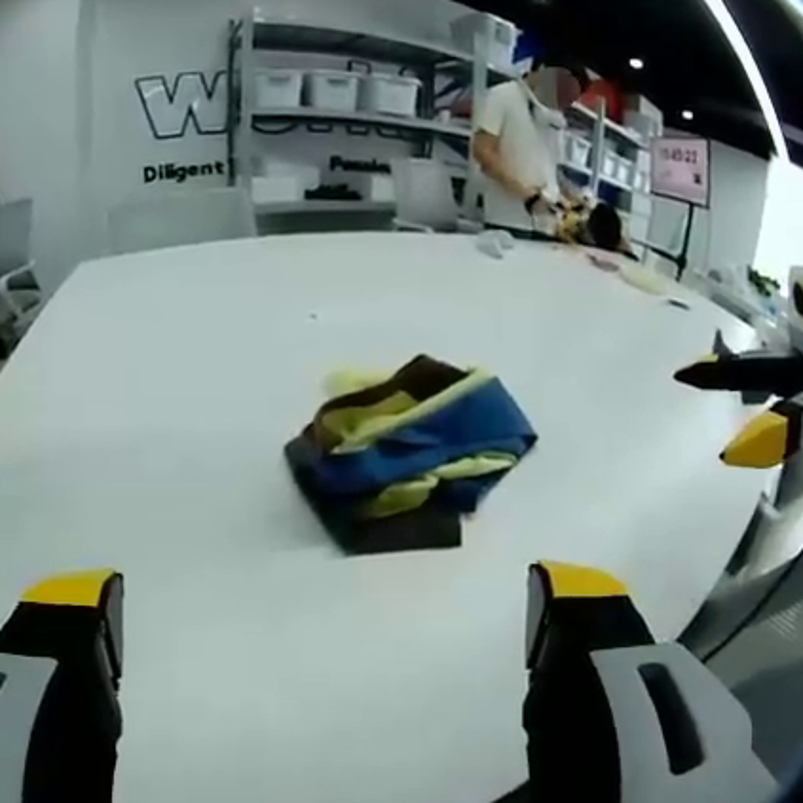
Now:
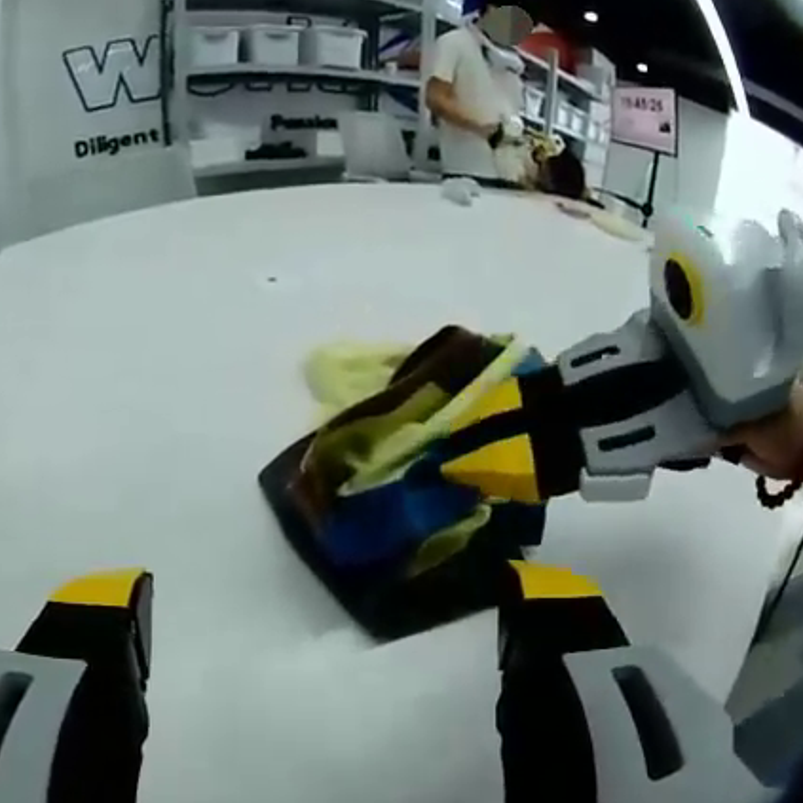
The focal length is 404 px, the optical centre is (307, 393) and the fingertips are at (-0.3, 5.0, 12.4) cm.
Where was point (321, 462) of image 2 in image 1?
[323, 431]
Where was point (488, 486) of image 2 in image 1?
[437, 464]
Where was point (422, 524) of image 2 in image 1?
[385, 479]
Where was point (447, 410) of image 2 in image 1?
[415, 410]
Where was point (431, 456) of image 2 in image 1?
[397, 438]
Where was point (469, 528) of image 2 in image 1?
[421, 488]
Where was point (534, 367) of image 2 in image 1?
[492, 390]
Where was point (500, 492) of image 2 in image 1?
[445, 469]
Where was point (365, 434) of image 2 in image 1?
[352, 417]
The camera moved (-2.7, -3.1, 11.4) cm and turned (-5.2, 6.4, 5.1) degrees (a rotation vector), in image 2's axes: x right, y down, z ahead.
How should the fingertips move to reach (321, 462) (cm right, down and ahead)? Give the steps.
Match in image 1: (323, 431)
Lens distortion: small
Without the rotation = (323, 431) rotated by (5.2, -6.4, -5.1) degrees = (280, 395)
Parallax in y = 395 - 462 = -67 px
Pixels from centre = 395 - 393 = 2 px
Depth = (focal length * move down - pixels from centre * move ahead) / parallax = (404 * (-3.1) - 2 * 11.4) / (-67) = (-1252.4 - 22.8) / (-67) = -1275.2 / (-67) = 19.0 cm
Right of the camera = (x - centre x) * depth / focal length = (321 - 307) * 19.0 / 404 = 0.7 cm
Down from the camera = (y - centre y) * depth / focal length = (462 - 393) * 19.0 / 404 = 3.2 cm
From the fingertips = (right, down, depth) - fingertips = (0.7, 3.2, 19.0) - (-0.3, 5.0, 12.4) = (1.0, -1.8, 6.6) cm
Between the fingers? no
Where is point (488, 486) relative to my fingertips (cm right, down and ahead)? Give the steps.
Match in image 1: (437, 464)
Lens distortion: too large to triangulate
Depth ≈ 16.0 cm
Right of the camera ≈ 7.9 cm
Down from the camera ≈ 4.1 cm
From the fingertips = (right, down, depth) - fingertips = (7.9, 4.1, 16.0) - (-0.3, 5.0, 12.4) = (8.2, -0.9, 3.6) cm
Between the fingers? no
